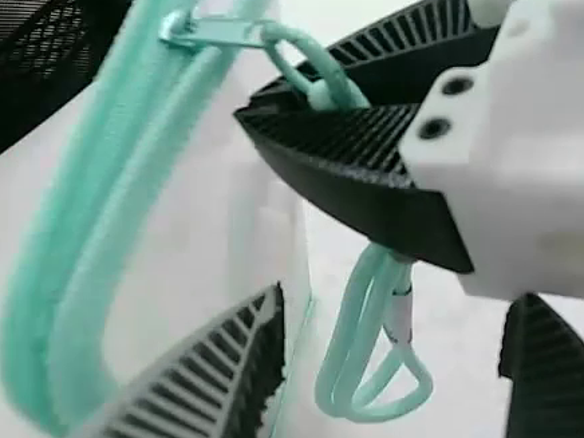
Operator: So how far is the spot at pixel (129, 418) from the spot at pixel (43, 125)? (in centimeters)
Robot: 45 centimeters
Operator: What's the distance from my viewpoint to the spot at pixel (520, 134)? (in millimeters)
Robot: 94 millimeters
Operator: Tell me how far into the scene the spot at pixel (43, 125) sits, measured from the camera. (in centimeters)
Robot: 50 centimeters
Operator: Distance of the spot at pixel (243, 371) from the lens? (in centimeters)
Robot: 10 centimeters
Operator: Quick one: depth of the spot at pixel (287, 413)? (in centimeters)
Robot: 30 centimeters
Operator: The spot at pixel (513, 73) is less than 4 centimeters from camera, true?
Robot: No
